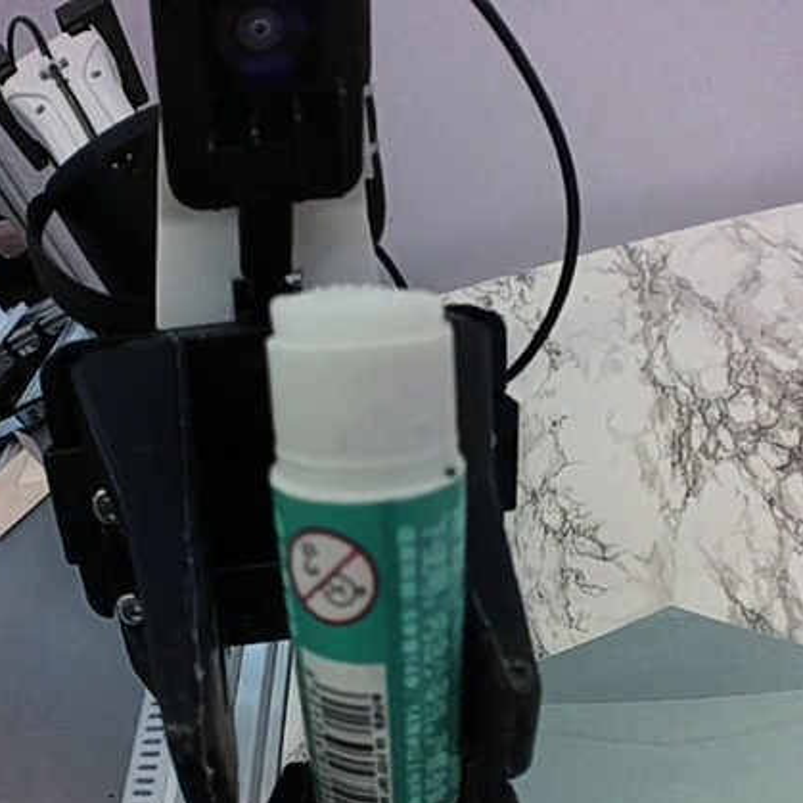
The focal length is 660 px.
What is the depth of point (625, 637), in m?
0.374
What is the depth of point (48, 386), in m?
0.126
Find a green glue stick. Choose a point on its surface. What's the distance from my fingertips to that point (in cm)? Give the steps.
Where the fingertips would meet: at (369, 790), depth ≈ 9.4 cm
Green glue stick: at (367, 478), depth ≈ 5.7 cm
Forward = object depth - fingertip depth = 5.7 - 9.4 = -3.7 cm
Right of the fingertips ≈ -0.1 cm
Down from the fingertips ≈ -5.0 cm
Total distance = sqrt(forward^2 + right^2 + down^2) = sqrt((-3.7)^2 + (-0.1)^2 + (-5.0)^2) = 6.2 cm
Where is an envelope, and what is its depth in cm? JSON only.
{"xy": [698, 767], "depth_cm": 30.0}
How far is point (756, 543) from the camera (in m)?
0.378
